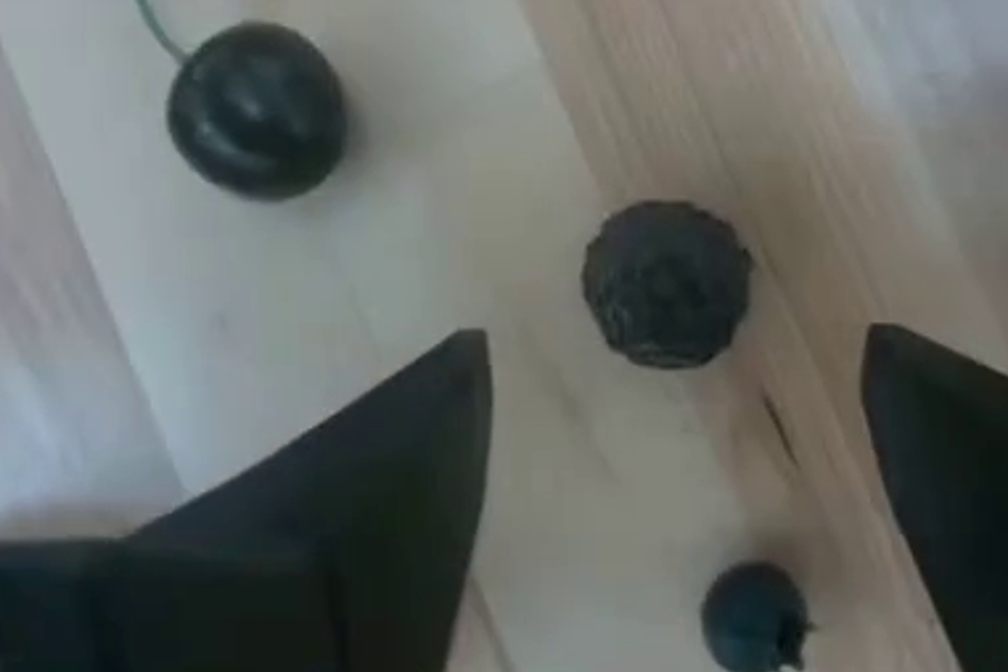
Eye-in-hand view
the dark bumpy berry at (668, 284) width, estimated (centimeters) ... 2
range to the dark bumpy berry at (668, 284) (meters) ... 0.11
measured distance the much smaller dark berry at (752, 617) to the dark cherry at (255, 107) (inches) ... 4
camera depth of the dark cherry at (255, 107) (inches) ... 5
